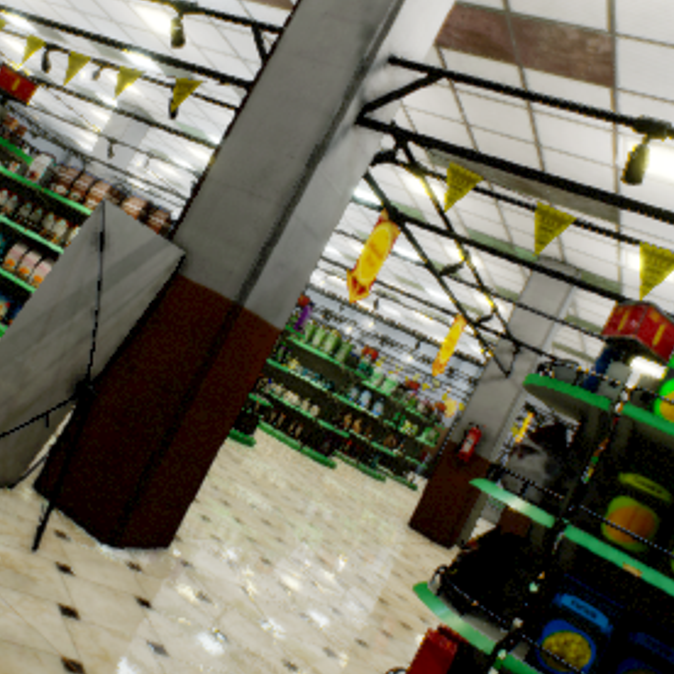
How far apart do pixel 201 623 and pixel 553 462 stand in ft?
6.44

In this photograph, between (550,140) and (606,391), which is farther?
(550,140)

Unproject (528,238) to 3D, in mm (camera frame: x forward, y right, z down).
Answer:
(12985, 2997, -1664)

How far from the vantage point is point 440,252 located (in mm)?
16869

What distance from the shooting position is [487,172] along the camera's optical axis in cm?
1092

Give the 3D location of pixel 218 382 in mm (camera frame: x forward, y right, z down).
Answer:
(4662, -730, 251)

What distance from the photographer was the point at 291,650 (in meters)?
4.55

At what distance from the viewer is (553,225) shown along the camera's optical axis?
4.24m

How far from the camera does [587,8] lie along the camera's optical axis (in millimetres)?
6307

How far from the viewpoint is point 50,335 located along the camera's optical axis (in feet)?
12.8

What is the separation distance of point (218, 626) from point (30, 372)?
1.67 metres

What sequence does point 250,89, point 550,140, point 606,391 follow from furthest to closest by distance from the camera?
point 550,140
point 250,89
point 606,391

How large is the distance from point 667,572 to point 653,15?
437 cm

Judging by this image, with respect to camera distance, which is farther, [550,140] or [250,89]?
[550,140]

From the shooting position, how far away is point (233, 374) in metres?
4.78

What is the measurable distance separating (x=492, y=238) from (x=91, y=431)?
1048 centimetres

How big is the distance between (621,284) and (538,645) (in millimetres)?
10407

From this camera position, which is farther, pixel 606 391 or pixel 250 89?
pixel 250 89

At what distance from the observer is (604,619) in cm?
356

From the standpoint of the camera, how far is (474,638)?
3699 mm

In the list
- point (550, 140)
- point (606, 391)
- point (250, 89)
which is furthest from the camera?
point (550, 140)

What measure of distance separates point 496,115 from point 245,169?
515 cm

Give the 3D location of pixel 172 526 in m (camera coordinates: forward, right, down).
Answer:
(4.92, -1.05, 1.16)
